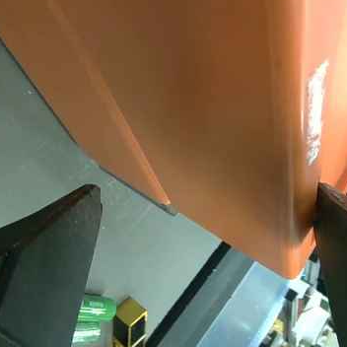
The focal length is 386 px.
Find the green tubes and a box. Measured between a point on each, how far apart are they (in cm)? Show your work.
Green tubes: pixel (98, 313), depth ≈ 29.8 cm
Box: pixel (205, 53), depth ≈ 8.3 cm
Gap in the image plane ≈ 17.2 cm
Depth gap = 29.8 − 8.3 = 21.5 cm
Total distance = √(gap in the image plane² + depth gap²) = √(17.2² + 21.5²) = 27.5 cm
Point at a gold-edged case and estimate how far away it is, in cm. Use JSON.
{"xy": [128, 324], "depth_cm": 34.1}
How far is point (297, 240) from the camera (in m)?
0.137
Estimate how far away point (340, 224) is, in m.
0.114
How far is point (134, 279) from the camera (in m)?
0.359
